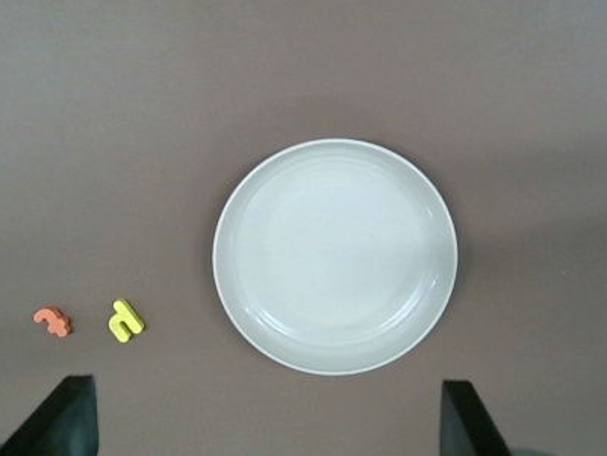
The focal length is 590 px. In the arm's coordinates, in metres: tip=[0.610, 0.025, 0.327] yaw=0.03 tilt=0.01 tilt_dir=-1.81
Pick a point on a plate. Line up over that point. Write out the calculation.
Plate: at (333, 256)
Spot straight below the gripper: (296, 202)
Gap right in the image: about 0.030 m
Gap up in the image: about -0.047 m
Image right, in the arm's axes = (cos(yaw), sin(yaw)) = (cos(0.03), sin(0.03)) = (1.000, 0.030)
Image up, in the arm's axes = (-sin(yaw), cos(yaw)) = (-0.030, 1.000)
Move = gap right * image right + gap up * image up = 0.030 * (1.000, 0.030) + (-0.047) * (-0.030, 1.000) = (0.031, -0.046) m
New position = tip + move = (0.610, 0.025) + (0.031, -0.046) = (0.641, -0.021) m
Distance to move = sqrt(0.031^2 + (-0.046)^2) = 0.055 m
Already lined up (within 0.02 m)? 0.055 >= 0.02, so no
